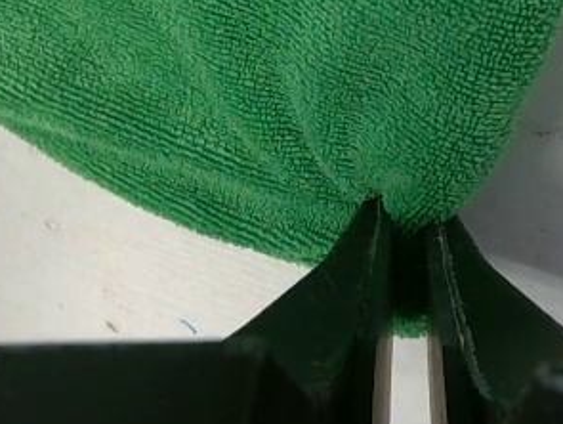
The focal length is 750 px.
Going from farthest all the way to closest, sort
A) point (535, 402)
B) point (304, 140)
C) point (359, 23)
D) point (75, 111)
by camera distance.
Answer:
point (75, 111) > point (304, 140) > point (359, 23) > point (535, 402)

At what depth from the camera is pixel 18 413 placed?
0.118 feet

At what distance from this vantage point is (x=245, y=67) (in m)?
0.143

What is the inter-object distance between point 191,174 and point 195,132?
0.44 inches

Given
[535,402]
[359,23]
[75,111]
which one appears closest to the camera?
[535,402]

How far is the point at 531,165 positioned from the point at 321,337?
69 millimetres

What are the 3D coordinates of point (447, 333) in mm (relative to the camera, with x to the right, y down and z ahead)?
(18, 13, 83)

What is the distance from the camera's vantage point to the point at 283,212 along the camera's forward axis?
16.0 cm

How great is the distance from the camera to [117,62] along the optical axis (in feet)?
0.522

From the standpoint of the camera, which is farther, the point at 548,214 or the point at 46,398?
the point at 548,214

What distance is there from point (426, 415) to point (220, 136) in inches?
3.50

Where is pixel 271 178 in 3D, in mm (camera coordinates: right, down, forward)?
(-2, -7, 155)

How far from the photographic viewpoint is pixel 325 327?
87mm

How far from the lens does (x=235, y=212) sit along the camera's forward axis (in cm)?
16.8

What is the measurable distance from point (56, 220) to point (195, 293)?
0.045 metres

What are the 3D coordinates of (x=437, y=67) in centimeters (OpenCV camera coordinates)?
(2.6, -2.4, 12.1)

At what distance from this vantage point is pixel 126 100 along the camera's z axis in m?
0.162

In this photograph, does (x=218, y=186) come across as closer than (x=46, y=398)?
No

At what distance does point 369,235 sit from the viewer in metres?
0.120

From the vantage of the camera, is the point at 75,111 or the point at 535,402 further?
the point at 75,111

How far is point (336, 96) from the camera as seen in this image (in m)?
0.134

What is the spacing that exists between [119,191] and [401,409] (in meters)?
0.087
